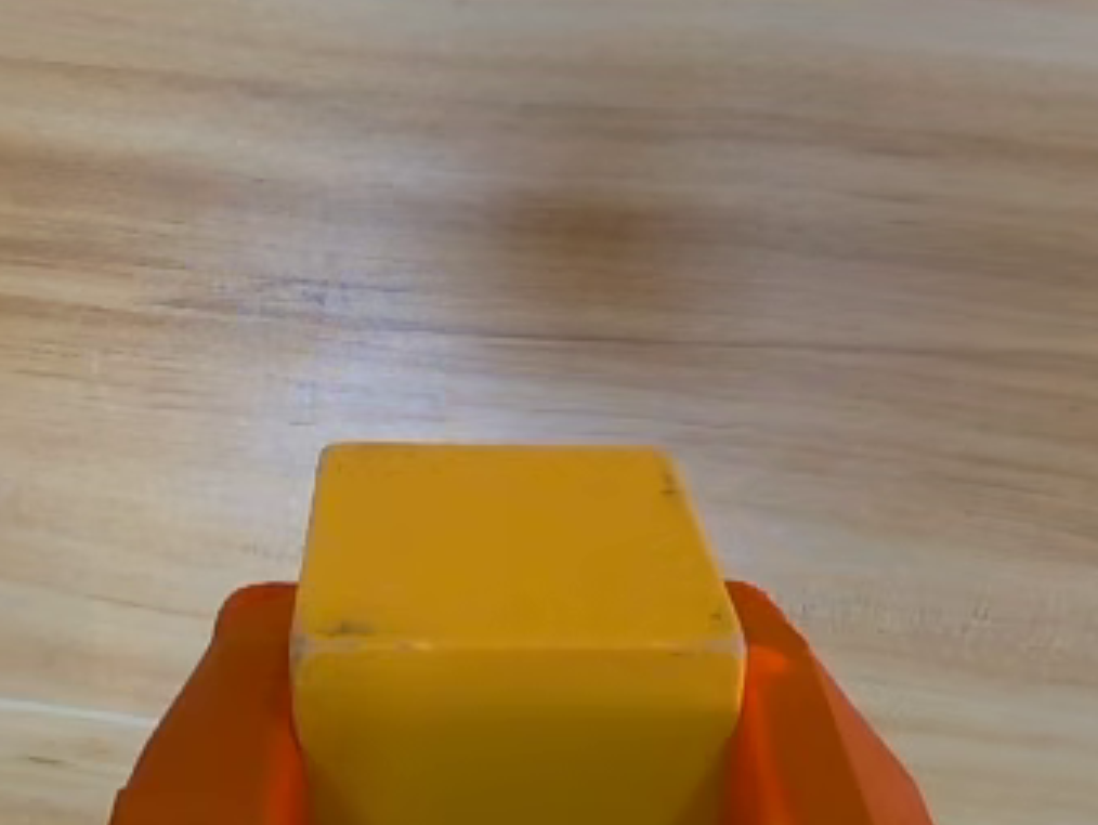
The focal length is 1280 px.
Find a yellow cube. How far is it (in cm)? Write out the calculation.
Position in the image: (514, 618)
Edge pixels: (293, 695), (739, 695)
Size in the image = 739 - 293 = 446 px
True size: about 4.0 cm
Distance from the camera = focal length * true size / size in the image = 1280 * 4.0 / 446 = 11.5 cm
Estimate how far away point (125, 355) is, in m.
0.260
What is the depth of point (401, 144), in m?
0.240
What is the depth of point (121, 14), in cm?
23.6
